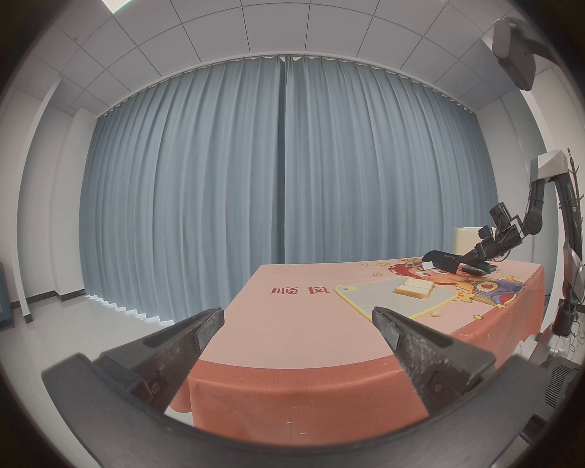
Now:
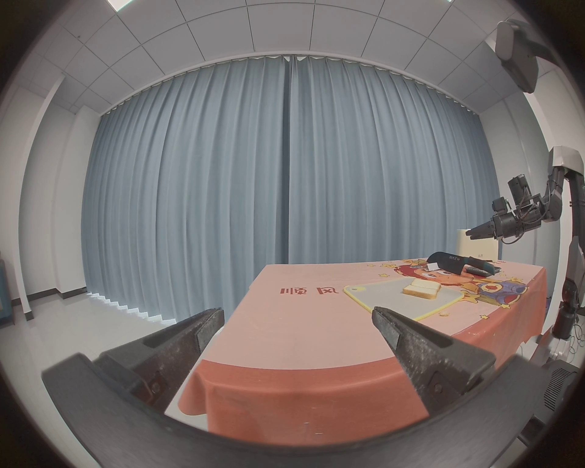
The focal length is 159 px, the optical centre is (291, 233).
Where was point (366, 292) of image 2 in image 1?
[358, 292]
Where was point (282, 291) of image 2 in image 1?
[274, 291]
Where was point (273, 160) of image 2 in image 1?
[268, 160]
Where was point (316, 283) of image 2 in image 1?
[308, 282]
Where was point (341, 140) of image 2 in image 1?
[336, 139]
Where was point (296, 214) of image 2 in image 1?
[291, 214]
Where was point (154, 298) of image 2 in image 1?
[152, 299]
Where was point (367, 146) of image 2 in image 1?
[363, 145]
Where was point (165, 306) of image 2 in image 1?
[163, 307]
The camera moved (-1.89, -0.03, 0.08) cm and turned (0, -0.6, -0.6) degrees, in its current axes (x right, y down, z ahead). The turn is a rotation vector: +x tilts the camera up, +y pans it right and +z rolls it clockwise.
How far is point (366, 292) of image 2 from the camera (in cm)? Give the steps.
Same point in image 1: (358, 292)
Lens distortion: too large to triangulate
Depth by eye ~ 34.7 cm
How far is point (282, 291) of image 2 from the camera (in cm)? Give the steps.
Same point in image 1: (274, 291)
Lens distortion: small
Corrected for the turn = (274, 291) rotated by (0, 0.6, 0.6) degrees = (275, 291)
Disparity in x = 275 - 282 = -7 px, too small to triangulate
Depth by eye ~ 39.1 cm
